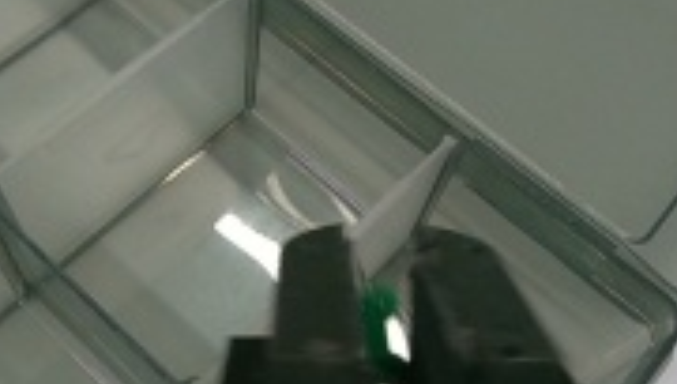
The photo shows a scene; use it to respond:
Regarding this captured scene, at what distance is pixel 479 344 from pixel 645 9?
16.7 centimetres

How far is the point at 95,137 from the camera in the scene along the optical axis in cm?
14.3

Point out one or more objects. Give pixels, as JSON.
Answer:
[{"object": "small green pin", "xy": [381, 329]}]

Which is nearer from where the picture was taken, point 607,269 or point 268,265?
point 607,269

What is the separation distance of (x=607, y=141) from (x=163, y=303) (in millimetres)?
107

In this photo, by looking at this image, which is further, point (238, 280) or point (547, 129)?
point (547, 129)

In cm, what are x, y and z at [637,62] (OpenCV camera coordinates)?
(7.3, -3.1, 20.5)

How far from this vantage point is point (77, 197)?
15.1cm

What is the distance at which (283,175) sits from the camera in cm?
18.2

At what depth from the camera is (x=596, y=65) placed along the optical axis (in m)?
0.203

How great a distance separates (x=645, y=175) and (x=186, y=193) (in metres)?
0.103

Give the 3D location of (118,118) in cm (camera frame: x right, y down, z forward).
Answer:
(-4.0, -1.3, 14.6)

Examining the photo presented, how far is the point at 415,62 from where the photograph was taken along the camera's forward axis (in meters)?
0.196

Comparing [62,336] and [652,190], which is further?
[652,190]

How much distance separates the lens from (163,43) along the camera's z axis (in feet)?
0.472

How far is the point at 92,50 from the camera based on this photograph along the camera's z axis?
19.2 centimetres

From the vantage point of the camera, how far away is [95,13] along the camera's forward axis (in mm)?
197

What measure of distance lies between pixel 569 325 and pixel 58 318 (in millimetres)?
100
